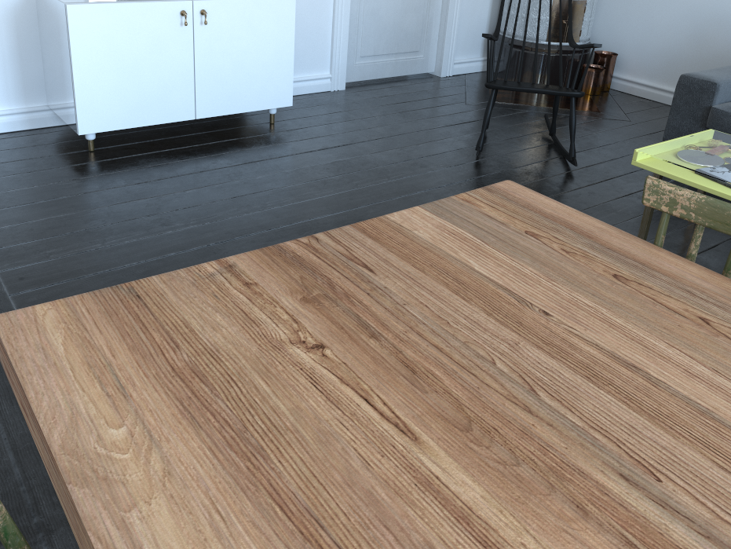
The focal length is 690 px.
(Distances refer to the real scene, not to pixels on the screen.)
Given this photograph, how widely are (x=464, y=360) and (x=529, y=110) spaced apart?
3.99 metres

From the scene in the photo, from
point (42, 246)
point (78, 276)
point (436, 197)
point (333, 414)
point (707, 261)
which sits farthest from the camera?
point (436, 197)

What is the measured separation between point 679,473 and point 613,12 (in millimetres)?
5100

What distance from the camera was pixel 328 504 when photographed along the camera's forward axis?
27.7 inches

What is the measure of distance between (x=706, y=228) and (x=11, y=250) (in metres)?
2.86

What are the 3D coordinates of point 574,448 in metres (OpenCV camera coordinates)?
(0.23, 0.19, 0.80)

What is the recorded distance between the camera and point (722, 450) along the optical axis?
82 centimetres

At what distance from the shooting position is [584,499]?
737 mm

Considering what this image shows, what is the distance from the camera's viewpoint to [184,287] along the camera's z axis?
1.02 meters

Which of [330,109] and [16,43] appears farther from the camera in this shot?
[330,109]

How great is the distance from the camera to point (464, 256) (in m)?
1.17

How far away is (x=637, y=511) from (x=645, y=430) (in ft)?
0.43

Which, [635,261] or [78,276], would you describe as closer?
[635,261]

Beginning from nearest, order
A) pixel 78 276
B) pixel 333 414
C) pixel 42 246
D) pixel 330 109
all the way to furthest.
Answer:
pixel 333 414, pixel 78 276, pixel 42 246, pixel 330 109

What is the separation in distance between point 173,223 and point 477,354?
206 centimetres

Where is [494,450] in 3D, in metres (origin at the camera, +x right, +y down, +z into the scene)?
(0.14, 0.19, 0.79)

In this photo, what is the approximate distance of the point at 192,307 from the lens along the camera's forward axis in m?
0.98

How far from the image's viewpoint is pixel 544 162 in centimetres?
371

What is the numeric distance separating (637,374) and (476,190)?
1.94 ft

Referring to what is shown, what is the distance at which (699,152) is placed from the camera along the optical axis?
10.3 meters

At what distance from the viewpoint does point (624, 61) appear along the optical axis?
5.16 meters

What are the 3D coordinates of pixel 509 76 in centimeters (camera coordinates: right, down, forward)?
(111, -151, 518)
